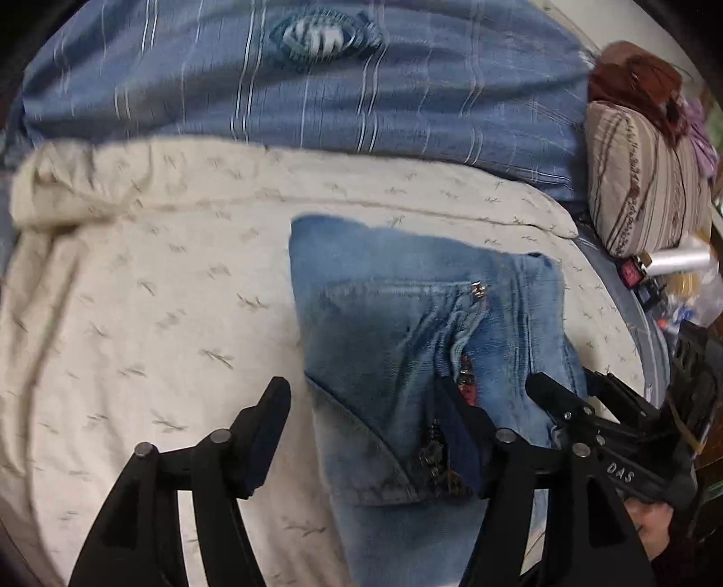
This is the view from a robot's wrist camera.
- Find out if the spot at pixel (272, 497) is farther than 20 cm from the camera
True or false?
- False.
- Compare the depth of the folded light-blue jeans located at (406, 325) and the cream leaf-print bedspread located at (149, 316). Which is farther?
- The cream leaf-print bedspread.
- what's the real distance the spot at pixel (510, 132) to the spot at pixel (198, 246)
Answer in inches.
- 18.3 in.
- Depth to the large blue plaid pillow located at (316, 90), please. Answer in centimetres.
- 26.2 cm.
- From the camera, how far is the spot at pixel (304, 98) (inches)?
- 10.4 in.
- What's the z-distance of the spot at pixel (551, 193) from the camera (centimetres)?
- 42.6 cm.
